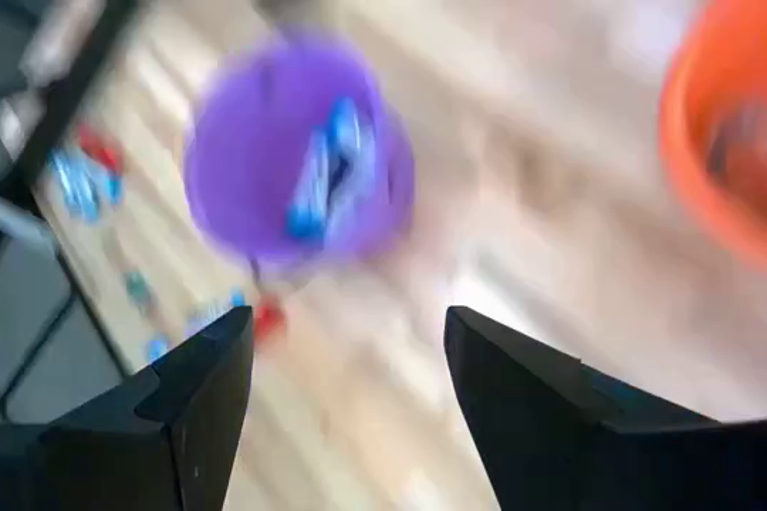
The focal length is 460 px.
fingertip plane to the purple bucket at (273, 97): 331 mm
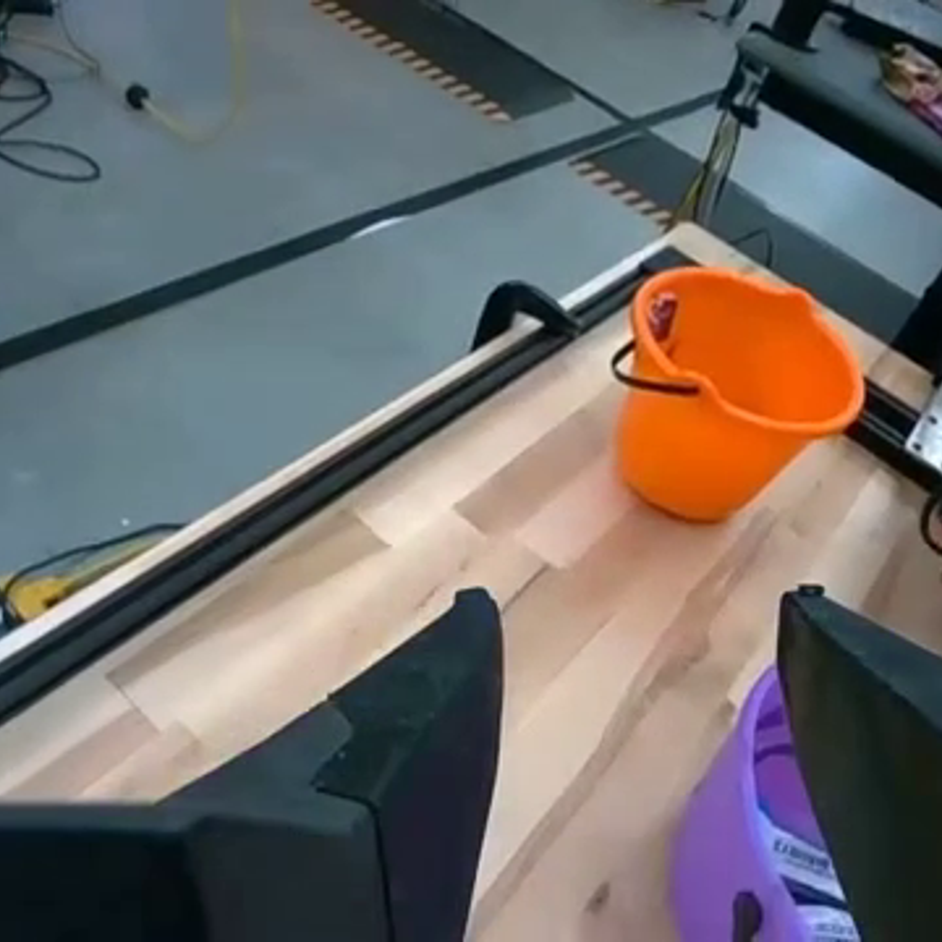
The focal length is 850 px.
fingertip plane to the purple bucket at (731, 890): 180 mm
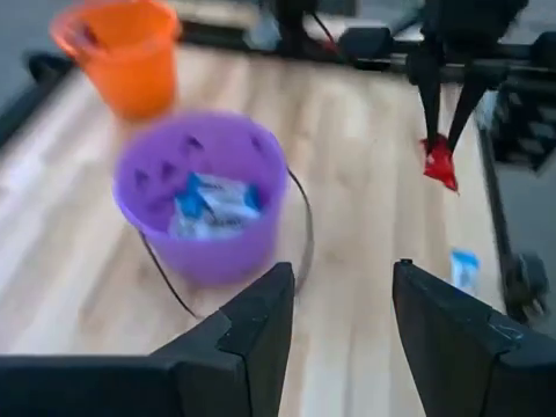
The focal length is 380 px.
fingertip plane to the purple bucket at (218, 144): 366 mm
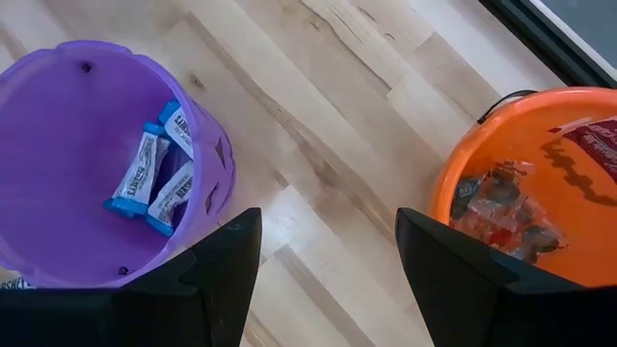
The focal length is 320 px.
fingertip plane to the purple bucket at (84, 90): 174 mm
